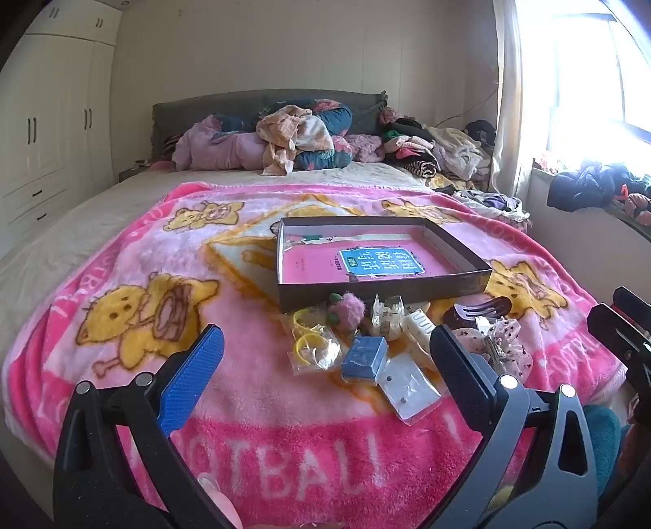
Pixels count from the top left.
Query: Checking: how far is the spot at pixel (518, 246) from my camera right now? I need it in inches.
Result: 18.8
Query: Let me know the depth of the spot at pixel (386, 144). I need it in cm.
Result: 174.4
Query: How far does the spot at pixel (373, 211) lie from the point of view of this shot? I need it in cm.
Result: 66.0
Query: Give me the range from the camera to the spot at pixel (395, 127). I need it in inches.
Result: 68.1
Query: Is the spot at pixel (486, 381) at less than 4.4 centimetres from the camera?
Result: No.
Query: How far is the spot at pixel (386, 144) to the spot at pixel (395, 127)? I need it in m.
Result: 0.179
